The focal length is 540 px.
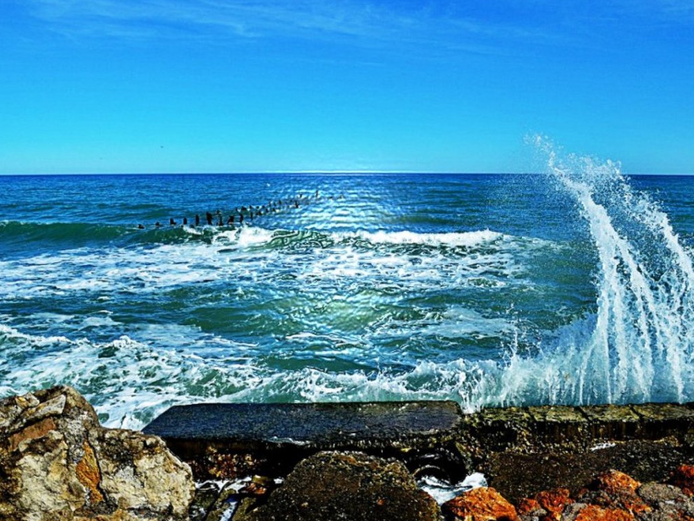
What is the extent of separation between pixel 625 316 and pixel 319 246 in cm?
1092

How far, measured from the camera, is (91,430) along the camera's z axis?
2.45 meters

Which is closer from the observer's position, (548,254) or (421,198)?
(548,254)

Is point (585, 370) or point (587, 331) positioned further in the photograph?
point (587, 331)

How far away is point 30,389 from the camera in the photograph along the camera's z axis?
5.70 meters

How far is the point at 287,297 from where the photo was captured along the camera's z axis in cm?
992

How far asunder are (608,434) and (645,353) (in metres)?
3.05

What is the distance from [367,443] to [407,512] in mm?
753

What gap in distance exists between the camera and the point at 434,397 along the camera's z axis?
5261 mm

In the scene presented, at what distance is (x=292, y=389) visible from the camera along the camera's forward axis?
18.7 feet

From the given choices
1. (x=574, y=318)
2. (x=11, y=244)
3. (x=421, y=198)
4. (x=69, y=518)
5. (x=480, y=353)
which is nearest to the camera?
(x=69, y=518)

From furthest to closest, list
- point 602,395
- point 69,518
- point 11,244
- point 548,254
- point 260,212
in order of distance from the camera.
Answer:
point 260,212 > point 11,244 > point 548,254 > point 602,395 > point 69,518

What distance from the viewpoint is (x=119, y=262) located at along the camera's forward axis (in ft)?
48.4

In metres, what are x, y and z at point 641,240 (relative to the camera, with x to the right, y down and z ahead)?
(9.16, -0.63, 16.81)

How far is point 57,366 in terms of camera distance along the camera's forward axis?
6.47 meters

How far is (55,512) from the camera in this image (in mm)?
2152

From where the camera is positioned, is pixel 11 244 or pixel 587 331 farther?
pixel 11 244

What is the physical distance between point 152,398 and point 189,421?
6.93ft

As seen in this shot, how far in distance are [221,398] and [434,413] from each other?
272 cm

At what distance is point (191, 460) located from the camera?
333 cm

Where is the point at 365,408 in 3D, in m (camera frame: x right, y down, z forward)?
(0.13, 1.03, 3.72)

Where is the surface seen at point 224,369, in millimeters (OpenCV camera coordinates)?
(-1446, 1285, 6328)

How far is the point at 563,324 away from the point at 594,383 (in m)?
2.99
